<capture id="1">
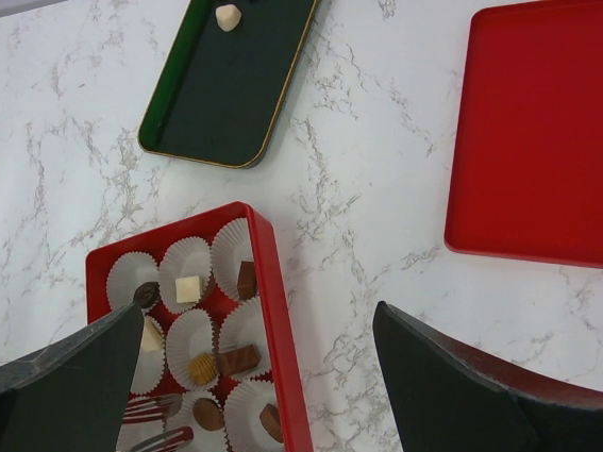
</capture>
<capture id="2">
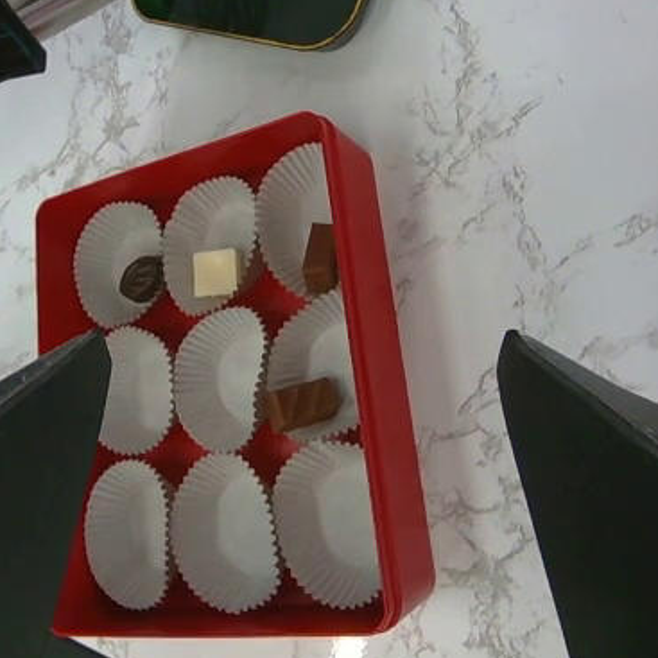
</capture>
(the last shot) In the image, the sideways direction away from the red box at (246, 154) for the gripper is right.
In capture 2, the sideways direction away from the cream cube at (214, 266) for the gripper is right.
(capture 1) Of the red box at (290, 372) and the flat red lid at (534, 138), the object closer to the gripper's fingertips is the red box.
